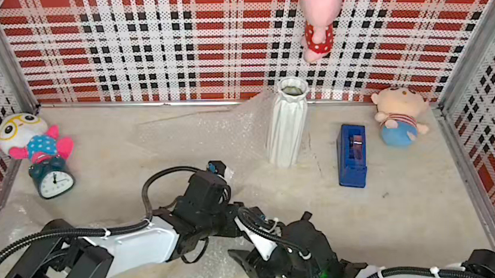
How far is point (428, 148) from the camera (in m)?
1.131
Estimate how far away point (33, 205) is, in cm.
97.7
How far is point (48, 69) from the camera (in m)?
1.181
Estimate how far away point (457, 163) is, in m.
1.126
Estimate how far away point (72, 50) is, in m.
1.141
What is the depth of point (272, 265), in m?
0.769
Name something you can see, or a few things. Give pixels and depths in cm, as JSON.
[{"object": "bubble wrap pile", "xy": [236, 137], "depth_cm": 110.1}, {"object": "white pink owl plush", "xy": [23, 136], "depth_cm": 107.9}, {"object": "pink hanging plush toy", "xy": [319, 15], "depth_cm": 93.9}, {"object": "teal alarm clock", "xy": [52, 177], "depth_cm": 101.5}, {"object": "tall white ribbed vase", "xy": [287, 124], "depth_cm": 97.8}, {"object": "plush doll blue pants", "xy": [400, 112], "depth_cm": 114.3}]
